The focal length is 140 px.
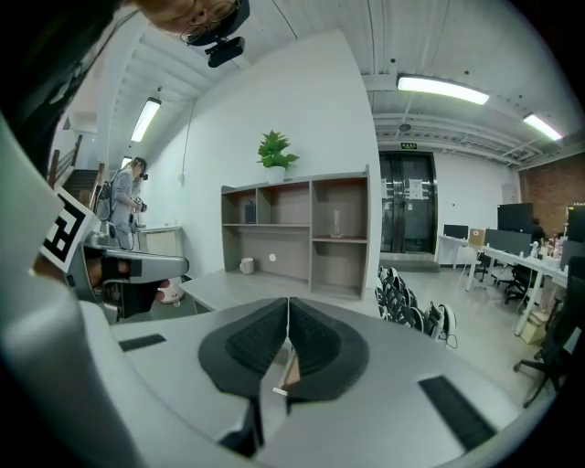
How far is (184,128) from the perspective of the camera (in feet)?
4.532

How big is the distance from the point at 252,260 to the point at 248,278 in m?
0.135

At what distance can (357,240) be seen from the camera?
54.6 centimetres

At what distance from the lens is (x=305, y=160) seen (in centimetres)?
74.2

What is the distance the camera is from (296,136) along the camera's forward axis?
0.747 m

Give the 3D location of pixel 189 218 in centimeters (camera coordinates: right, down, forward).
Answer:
(-113.6, -15.9, 132.9)

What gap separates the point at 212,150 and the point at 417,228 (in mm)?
3963

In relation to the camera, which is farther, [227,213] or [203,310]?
[227,213]

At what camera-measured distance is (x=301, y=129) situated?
73.0 cm

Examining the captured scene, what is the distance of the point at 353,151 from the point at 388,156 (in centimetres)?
312.7

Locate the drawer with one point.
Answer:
(291,369)

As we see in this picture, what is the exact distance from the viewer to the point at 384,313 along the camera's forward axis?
0.796 m

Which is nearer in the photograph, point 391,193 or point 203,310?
point 203,310

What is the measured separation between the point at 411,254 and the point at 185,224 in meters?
4.175

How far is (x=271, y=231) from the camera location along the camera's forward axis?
87.5 centimetres

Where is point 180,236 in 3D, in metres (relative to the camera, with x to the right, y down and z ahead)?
(-1.396, 0.049, 1.460)

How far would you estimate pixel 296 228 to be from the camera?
798mm

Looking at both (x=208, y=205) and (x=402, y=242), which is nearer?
(x=208, y=205)
